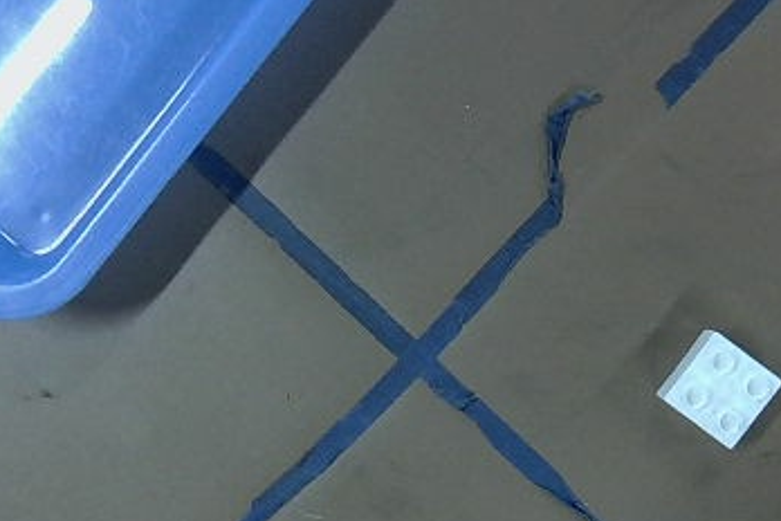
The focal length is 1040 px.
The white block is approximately 3 cm in width.
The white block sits 38 cm from the camera.
